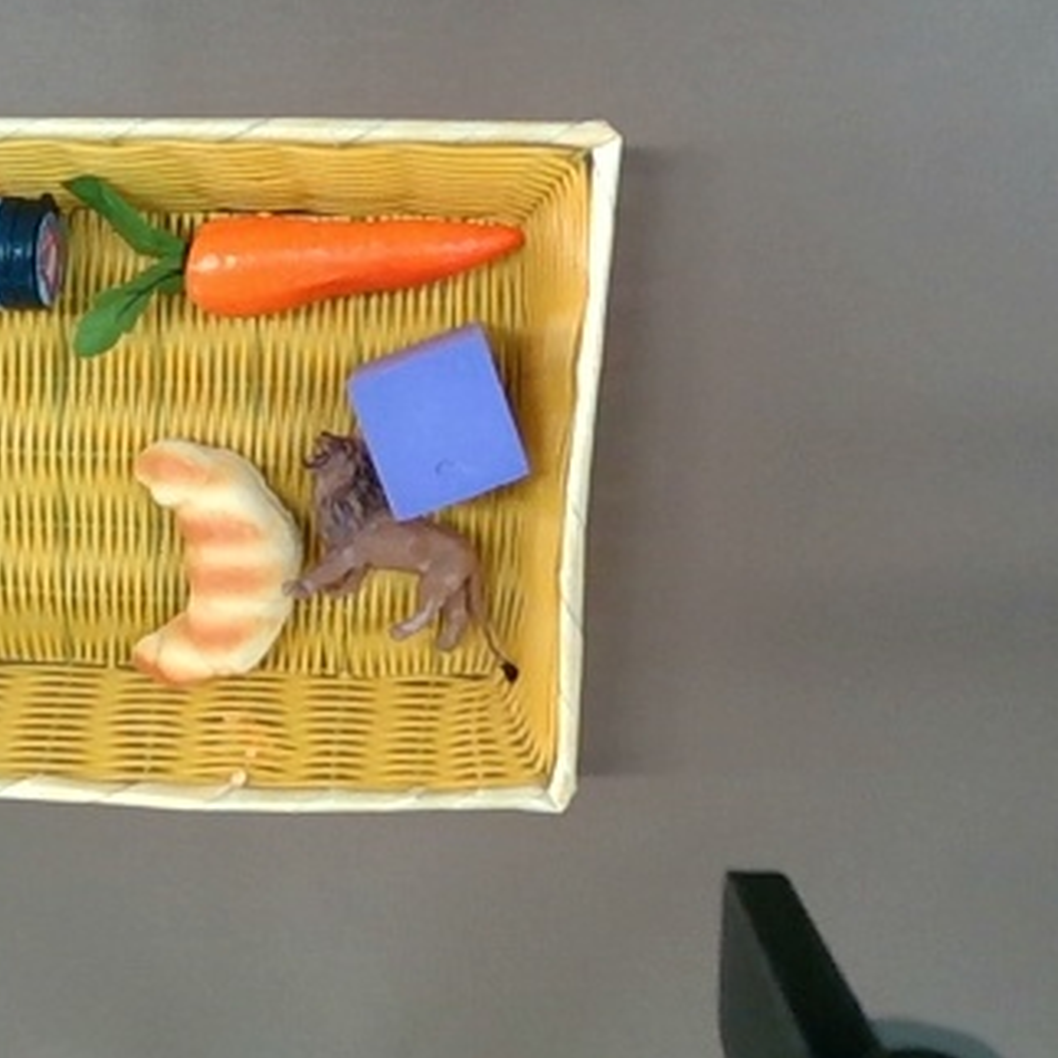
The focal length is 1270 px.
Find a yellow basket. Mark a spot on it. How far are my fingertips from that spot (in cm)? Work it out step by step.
Where the fingertips would meet: pixel (364, 899), depth ≈ 16.4 cm
Yellow basket: pixel (129, 139), depth ≈ 48.1 cm
Forward = object depth − fingertip depth = 48.1 − 16.4 = 31.7 cm
Right of the fingertips ≈ -11.0 cm
Down from the fingertips ≈ -17.3 cm
Distance = √(forward² + right² + down²) = √(31.7² + (-11.0)² + (-17.3)²) = 37.8 cm
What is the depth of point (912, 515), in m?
0.570
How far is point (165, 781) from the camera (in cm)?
54.9
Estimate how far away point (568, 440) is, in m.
0.516
